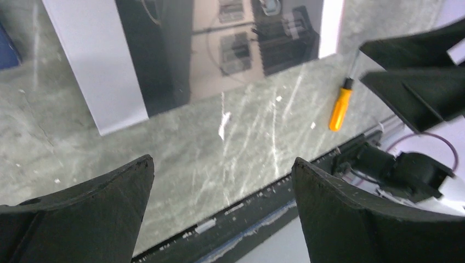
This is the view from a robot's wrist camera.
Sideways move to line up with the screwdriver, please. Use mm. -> right by 178
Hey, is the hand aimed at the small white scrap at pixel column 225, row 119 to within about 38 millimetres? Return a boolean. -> False
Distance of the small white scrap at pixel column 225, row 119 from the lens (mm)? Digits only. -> 250
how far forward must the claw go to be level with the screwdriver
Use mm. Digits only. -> 191
